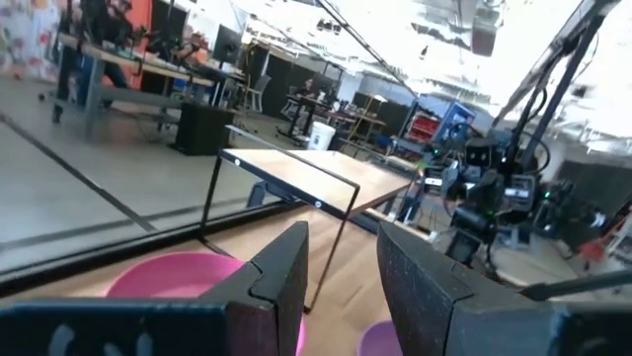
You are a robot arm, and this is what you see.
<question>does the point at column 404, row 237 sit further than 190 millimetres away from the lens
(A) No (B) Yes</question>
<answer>(A)</answer>
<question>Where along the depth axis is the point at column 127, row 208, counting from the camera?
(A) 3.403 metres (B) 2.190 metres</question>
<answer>(B)</answer>
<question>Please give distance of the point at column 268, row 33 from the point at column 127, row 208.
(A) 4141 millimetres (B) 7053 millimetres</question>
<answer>(A)</answer>
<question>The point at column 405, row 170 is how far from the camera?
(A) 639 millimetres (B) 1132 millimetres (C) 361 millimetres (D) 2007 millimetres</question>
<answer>(D)</answer>
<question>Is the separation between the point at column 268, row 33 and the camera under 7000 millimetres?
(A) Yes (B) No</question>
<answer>(A)</answer>
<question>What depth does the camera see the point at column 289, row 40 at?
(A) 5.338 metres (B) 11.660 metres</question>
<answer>(A)</answer>
